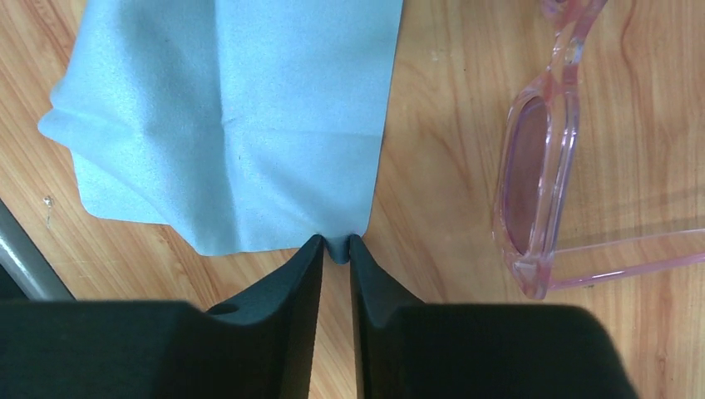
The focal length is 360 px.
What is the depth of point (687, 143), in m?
0.131
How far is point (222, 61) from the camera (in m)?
0.128
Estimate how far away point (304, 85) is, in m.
0.129
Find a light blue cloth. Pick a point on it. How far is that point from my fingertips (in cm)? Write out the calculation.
Where the fingertips would meet: pixel (335, 244), depth ≈ 14.9 cm
Light blue cloth: pixel (216, 115), depth ≈ 13.5 cm
Forward = object depth − fingertip depth = 13.5 − 14.9 = -1.4 cm
Right of the fingertips ≈ -4.4 cm
Down from the fingertips ≈ -5.0 cm
Straight-line distance = √(forward² + right² + down²) = √((-1.4)² + (-4.4)² + (-5.0)²) = 6.8 cm
